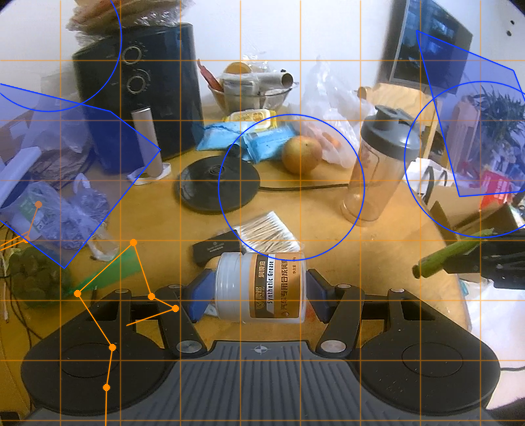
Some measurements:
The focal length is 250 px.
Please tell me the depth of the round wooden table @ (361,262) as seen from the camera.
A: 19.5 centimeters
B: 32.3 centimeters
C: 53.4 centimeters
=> B
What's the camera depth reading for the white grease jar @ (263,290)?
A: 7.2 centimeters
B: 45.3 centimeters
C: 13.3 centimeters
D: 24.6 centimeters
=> C
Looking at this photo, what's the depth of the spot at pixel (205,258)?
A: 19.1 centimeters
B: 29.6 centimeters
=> B
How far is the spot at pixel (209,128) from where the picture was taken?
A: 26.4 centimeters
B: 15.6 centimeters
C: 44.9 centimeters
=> C
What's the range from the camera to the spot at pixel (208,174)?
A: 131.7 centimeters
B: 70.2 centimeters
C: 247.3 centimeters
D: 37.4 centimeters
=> D
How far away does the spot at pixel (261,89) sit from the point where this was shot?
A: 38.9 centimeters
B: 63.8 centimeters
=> A
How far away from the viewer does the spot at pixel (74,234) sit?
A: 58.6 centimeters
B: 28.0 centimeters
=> B
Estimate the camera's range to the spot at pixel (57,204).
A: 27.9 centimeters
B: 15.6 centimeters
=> A
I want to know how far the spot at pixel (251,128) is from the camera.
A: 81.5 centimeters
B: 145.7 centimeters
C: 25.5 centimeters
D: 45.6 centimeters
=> D
